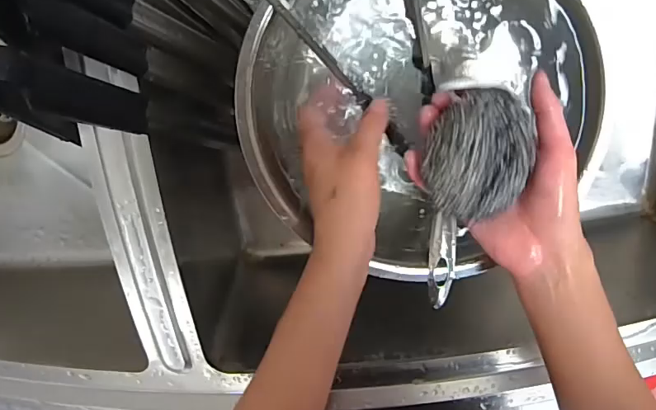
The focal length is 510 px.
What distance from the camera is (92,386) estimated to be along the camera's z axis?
0.405m

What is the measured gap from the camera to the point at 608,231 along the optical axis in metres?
0.554

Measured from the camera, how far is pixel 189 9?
1.023ft

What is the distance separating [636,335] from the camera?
38.4 centimetres

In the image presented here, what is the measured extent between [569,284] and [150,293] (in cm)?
28.9

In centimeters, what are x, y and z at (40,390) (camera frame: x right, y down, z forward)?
(-27.8, 18.4, 41.1)

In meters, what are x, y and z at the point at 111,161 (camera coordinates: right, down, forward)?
(-0.144, -0.028, 0.315)

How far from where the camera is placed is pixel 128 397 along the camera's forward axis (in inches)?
16.21

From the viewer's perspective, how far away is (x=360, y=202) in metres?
0.324

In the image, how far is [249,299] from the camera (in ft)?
1.667

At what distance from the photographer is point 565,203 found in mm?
283

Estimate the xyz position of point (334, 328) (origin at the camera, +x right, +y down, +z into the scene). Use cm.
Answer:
(0.4, 8.0, 32.1)

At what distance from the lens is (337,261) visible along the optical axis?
0.319 metres

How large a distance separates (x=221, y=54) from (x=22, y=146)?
33.1cm
